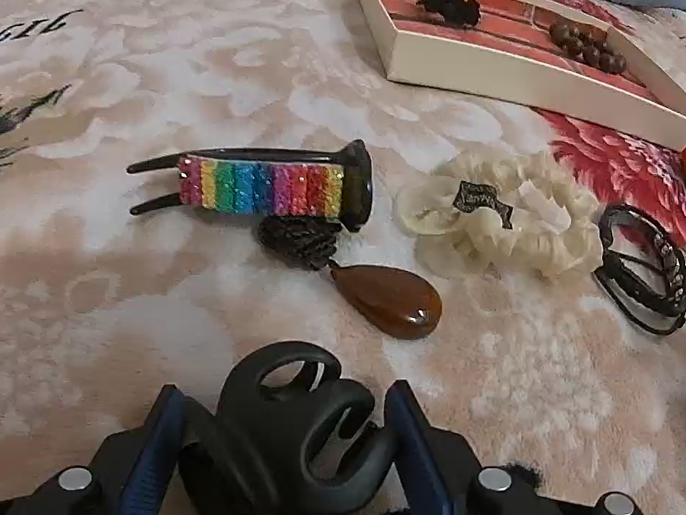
how far away is the rainbow glitter hair clip from the camera in this shot
Round it. Reply in plain English.
=> Roughly 6 inches.
Depth reading at the brown teardrop pendant? Round it. Reply in plain English.
=> It's roughly 6 inches from the lens.
